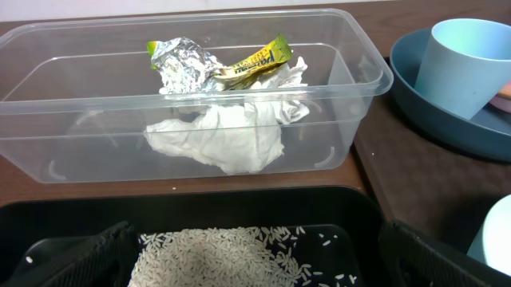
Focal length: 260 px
how far sideways is the blue cup at (464, 76) from the tool tip Answer: right 17.2cm
up/down in my cam frame to face the blue cup at (464, 76) Answer: up
Compute the depth of the blue cup at (464, 76) in camera coordinates. Answer: 21.2cm
